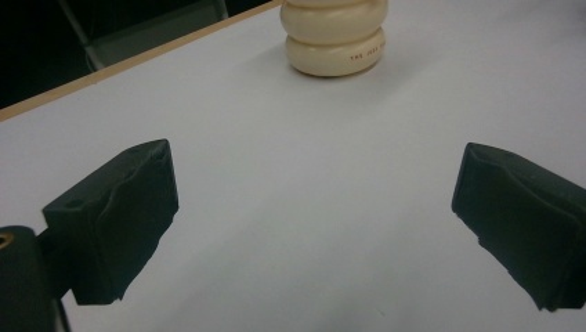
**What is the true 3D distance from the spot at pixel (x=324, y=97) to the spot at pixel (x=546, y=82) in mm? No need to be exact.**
Roughly 188mm.

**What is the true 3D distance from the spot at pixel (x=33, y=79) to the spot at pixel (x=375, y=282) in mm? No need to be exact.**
Roughly 1640mm.

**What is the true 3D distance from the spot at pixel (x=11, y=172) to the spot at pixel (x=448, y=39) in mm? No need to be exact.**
Roughly 446mm.

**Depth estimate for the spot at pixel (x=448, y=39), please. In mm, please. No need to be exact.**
338mm or so.

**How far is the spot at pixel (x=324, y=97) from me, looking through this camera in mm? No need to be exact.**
276mm from the camera.

